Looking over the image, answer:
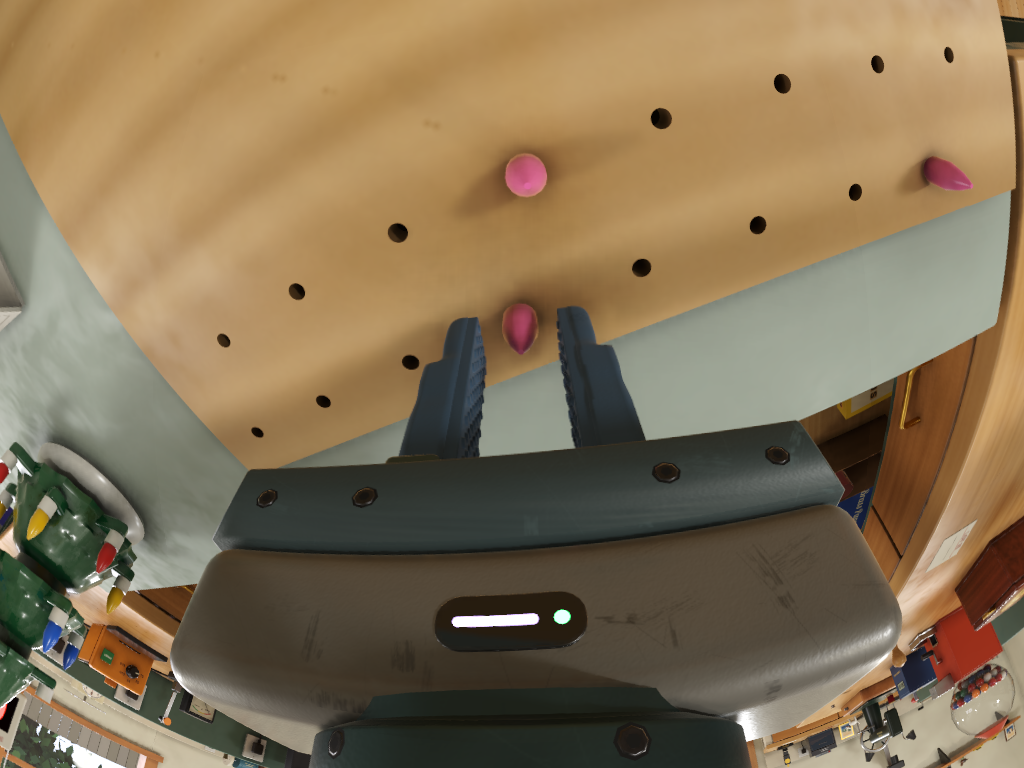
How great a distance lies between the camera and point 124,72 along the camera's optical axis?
0.10 metres

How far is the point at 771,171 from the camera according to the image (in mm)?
136

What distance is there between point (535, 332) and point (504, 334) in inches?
0.44

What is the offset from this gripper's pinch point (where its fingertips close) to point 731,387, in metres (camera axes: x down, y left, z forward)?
(0.019, -0.110, 0.054)

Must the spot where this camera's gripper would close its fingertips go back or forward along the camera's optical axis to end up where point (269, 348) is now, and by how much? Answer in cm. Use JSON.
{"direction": "forward", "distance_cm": 1.9}

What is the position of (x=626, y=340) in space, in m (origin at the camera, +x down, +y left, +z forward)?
(-0.020, -0.052, 0.201)

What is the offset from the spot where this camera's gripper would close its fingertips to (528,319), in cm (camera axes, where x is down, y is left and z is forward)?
(-0.6, -0.3, -0.2)

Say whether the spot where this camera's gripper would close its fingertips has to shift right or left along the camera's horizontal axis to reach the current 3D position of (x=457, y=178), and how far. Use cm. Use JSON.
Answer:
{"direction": "left", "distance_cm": 2.1}

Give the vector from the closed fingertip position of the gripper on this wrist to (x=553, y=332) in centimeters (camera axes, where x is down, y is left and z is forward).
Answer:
(-0.3, -1.3, 1.6)

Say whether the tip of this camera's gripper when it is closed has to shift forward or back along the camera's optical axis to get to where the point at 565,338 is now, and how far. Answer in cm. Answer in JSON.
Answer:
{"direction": "back", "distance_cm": 2.6}

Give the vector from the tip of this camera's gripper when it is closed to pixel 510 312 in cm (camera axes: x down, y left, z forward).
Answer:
(-0.9, 0.4, 0.2)

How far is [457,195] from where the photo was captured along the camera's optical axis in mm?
146

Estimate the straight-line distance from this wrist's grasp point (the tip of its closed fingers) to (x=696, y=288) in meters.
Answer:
0.07

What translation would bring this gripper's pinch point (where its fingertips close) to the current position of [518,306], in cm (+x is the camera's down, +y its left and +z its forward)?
(-1.2, 0.1, 0.4)

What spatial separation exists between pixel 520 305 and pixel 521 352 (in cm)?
2.3

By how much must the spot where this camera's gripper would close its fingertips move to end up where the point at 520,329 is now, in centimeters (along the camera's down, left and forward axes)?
(-0.2, 0.0, -0.6)

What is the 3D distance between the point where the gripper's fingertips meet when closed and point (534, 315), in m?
0.01

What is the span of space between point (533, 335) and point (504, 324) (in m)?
0.01

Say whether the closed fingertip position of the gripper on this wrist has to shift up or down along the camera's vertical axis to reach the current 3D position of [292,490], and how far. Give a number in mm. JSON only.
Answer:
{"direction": "down", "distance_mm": 37}

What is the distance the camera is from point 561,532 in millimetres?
63
